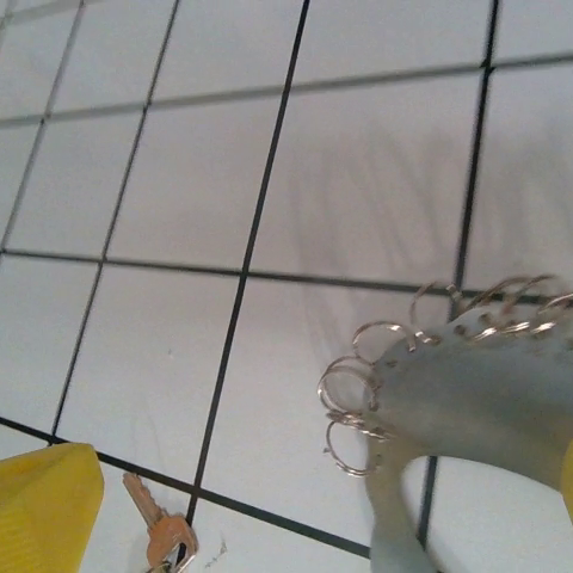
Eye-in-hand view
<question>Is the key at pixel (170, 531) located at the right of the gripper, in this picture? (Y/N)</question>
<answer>N</answer>
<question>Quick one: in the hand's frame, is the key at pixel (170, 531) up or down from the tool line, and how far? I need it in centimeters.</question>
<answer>11.4 cm down</answer>
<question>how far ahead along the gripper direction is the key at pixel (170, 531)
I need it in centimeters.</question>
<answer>6.9 cm</answer>
